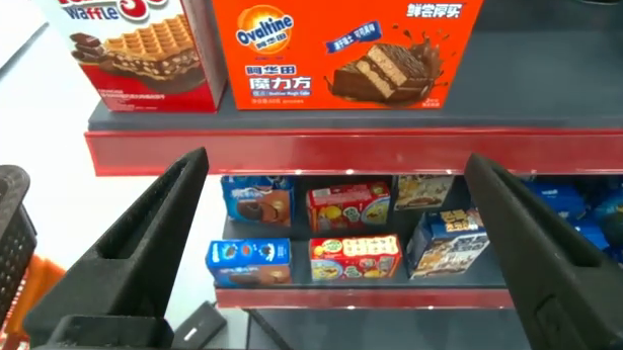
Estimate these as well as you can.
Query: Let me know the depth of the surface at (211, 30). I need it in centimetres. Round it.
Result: 24
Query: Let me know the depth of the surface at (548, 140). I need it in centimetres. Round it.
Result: 27
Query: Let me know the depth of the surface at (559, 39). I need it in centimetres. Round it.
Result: 34
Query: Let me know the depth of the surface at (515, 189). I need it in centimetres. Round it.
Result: 10
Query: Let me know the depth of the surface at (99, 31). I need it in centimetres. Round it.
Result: 21
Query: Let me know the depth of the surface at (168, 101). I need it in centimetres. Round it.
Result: 26
